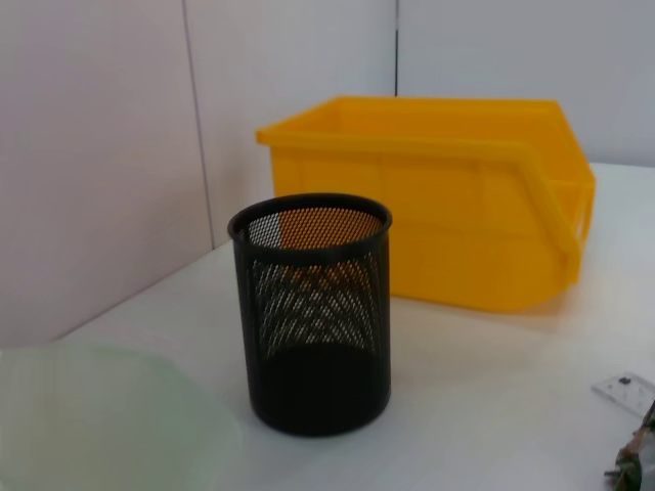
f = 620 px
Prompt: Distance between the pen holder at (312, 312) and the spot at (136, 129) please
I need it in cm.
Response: 24.0

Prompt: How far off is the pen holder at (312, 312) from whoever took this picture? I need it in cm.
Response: 29.2

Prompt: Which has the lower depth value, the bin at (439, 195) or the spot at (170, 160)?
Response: bin at (439, 195)

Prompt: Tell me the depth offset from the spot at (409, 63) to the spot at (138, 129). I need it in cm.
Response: -36.2

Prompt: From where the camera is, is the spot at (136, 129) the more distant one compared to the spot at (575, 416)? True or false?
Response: true

